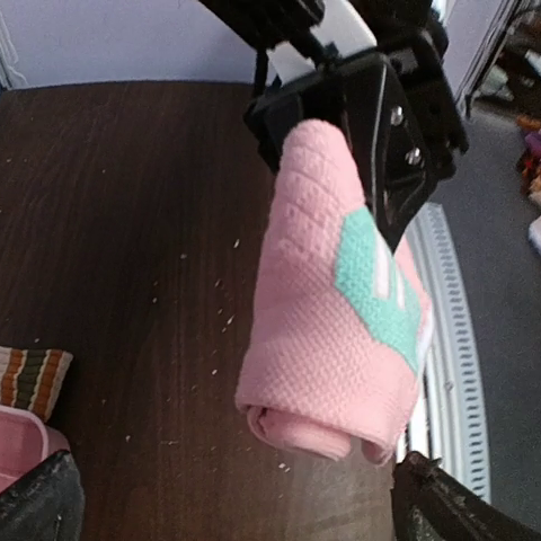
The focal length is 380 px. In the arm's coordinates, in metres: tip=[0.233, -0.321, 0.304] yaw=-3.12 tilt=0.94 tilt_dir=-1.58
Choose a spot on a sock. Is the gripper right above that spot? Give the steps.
Sock: pixel (17, 378)
Going straight down, the gripper lands at: (226, 477)
Offset right in the picture ≈ -0.237 m
Offset up in the picture ≈ 0.087 m
Picture right, in the arm's axes = (cos(yaw), sin(yaw)) = (cos(-3.12), sin(-3.12)) = (-1.000, -0.022)
Picture up, in the arm's axes = (-sin(yaw), cos(yaw)) = (0.022, -1.000)
Move = offset right × picture right + offset up × picture up = -0.237 × (-1.000, -0.022) + 0.087 × (0.022, -1.000) = (0.239, -0.082) m
New position = tip + move = (0.233, -0.321) + (0.239, -0.082) = (0.472, -0.403) m
Length of the move = √(0.239² + (-0.082)²) = 0.253 m
Lined up (within 0.02 m)? 0.253 ≥ 0.02, so no
